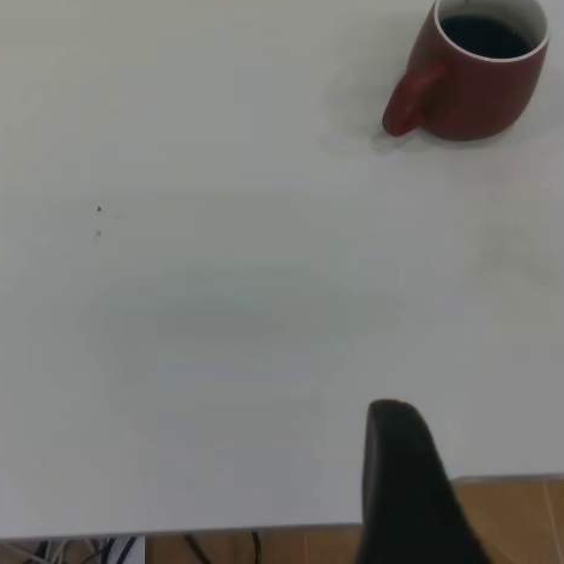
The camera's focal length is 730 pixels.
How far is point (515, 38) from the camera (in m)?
0.529
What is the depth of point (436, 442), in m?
0.466
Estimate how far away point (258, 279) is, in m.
0.519
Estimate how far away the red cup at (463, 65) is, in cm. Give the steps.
True size ≈ 8.9 cm
Edges: (414, 43), (531, 95)
Size in the image = sqrt((531 - 414)^2 + (95 - 43)^2) = 128 px
Distance from the camera = focal length * true size / size in the image = 730 * 8.9 / 128 = 50.8 cm
